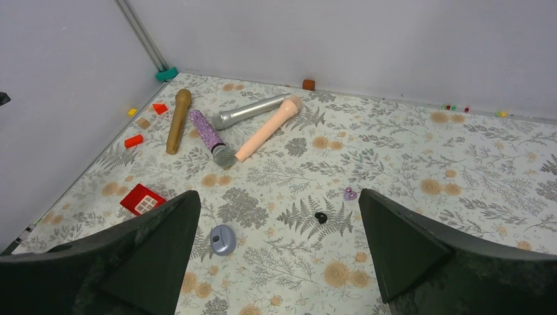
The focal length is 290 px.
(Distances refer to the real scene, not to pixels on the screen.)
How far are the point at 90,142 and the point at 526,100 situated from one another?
1172mm

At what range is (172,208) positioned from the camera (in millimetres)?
113

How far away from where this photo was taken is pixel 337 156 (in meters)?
0.669

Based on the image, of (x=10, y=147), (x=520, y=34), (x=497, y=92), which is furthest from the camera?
(x=10, y=147)

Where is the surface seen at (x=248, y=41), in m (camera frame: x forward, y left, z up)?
(0.801, 0.092, 0.339)

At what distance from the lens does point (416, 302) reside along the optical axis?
0.088 metres

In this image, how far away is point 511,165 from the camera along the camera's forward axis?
0.574m

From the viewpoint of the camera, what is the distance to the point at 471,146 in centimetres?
61.8

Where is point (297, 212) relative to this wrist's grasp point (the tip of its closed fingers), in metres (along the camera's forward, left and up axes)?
(0.453, -0.035, -0.091)

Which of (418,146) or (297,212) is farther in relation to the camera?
(418,146)

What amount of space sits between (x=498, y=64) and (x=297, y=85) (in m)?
0.489

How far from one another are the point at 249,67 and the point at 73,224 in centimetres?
63.8

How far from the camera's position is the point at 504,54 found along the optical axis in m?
0.568

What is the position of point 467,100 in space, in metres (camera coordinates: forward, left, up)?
(0.680, -0.449, 0.145)

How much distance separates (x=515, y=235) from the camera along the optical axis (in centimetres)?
49.4

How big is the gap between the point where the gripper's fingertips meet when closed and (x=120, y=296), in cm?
8.6

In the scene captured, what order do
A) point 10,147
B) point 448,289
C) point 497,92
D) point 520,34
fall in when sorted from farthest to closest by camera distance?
point 10,147, point 497,92, point 520,34, point 448,289

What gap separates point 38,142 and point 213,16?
0.582 metres

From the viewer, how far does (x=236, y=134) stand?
30.52 inches

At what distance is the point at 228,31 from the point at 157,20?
0.855 ft

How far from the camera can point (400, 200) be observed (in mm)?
574

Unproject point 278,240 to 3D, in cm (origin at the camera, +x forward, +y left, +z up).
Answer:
(57.2, 0.6, -16.1)

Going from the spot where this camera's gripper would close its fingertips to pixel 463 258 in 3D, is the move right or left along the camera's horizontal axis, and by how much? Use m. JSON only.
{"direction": "right", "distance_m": 0.043}

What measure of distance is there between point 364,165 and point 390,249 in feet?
1.807

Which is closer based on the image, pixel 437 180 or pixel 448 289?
pixel 448 289

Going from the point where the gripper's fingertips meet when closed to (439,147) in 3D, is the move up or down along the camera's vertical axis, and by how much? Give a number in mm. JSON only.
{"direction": "up", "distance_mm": 48}

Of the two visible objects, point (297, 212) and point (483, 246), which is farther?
point (297, 212)
